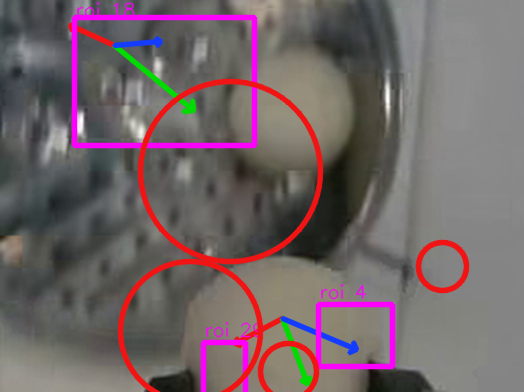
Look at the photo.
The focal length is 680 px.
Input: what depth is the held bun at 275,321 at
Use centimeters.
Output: roughly 22.9 cm
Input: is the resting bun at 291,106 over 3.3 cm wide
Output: yes
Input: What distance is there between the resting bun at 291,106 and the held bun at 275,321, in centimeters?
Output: roughly 19.1 cm
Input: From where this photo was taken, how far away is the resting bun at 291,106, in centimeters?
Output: roughly 39.0 cm
